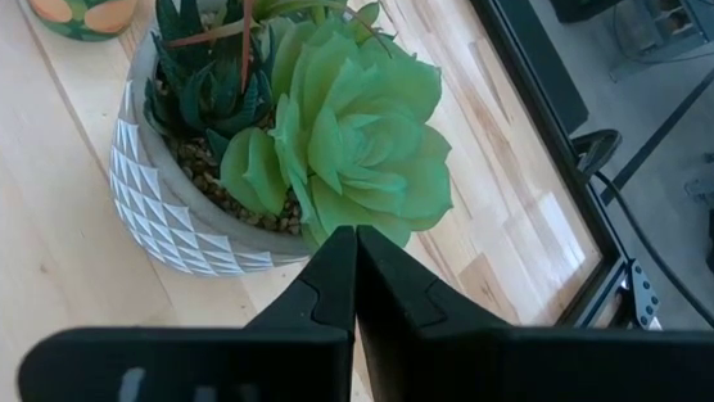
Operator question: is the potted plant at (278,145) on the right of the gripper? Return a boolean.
False
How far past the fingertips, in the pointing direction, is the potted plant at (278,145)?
Roughly 29 millimeters ahead of the tips.
